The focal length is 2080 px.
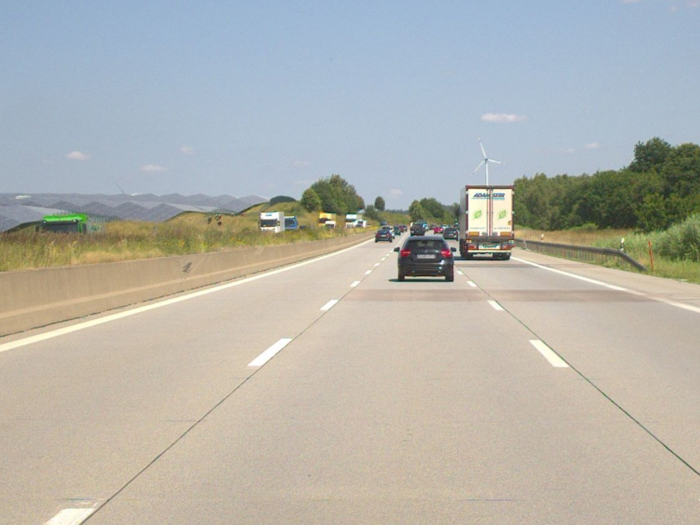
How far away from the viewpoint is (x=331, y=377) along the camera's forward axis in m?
21.5

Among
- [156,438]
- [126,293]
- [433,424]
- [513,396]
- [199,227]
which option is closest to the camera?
[156,438]

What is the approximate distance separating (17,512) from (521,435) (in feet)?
16.8

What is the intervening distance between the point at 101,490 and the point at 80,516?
3.58 feet

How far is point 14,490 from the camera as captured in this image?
12.2m

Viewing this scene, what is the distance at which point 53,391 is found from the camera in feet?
63.9

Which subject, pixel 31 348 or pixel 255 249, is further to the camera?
pixel 255 249

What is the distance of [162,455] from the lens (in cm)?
1417

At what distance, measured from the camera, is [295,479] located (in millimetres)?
12836

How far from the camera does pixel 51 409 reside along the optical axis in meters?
17.8

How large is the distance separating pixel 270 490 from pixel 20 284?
19.6 meters

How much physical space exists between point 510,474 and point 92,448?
311 centimetres

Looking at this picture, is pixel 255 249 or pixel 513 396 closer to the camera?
pixel 513 396

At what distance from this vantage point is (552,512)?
36.8 feet

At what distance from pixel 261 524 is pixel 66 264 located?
25.0 meters

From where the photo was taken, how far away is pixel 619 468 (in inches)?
525

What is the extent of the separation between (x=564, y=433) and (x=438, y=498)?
13.5ft

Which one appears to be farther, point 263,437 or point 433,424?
point 433,424

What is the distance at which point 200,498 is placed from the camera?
39.1 ft

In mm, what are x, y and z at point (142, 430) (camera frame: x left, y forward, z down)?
(1586, 15926, 1276)

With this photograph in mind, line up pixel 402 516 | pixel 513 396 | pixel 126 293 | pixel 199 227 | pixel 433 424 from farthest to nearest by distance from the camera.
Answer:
pixel 199 227 → pixel 126 293 → pixel 513 396 → pixel 433 424 → pixel 402 516

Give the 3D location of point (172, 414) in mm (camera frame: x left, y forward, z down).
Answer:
(1459, 17181, 1243)

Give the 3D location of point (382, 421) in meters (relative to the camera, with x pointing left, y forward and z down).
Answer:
(-0.26, 16.76, 1.27)
